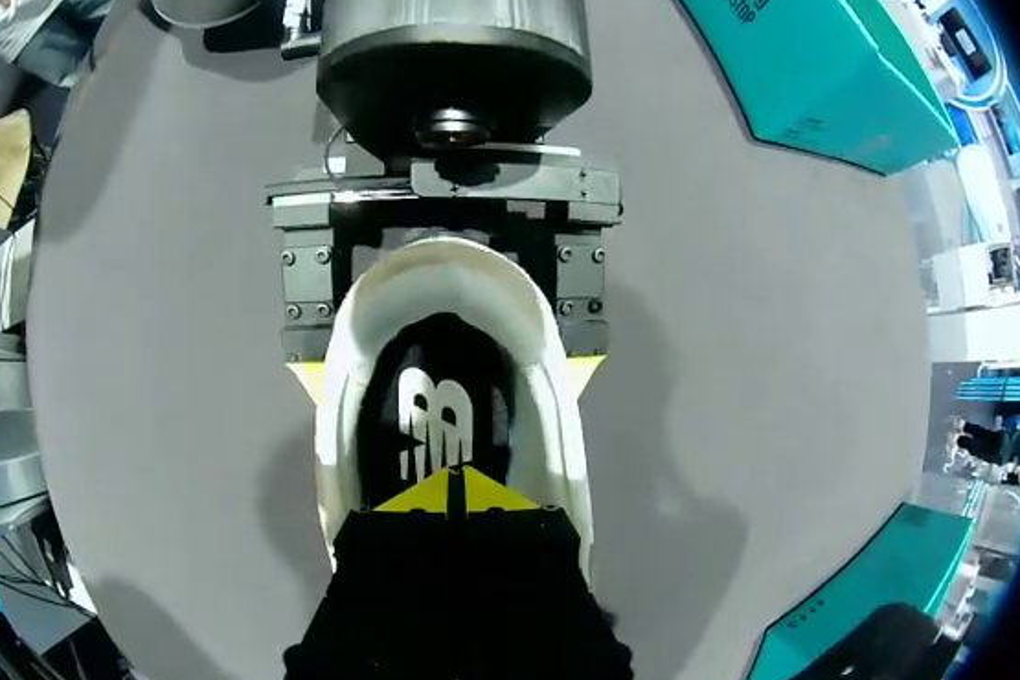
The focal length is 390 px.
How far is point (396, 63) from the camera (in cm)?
6.0
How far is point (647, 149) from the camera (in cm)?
19.9
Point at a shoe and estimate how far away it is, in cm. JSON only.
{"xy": [445, 357], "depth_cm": 14.5}
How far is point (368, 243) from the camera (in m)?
0.19
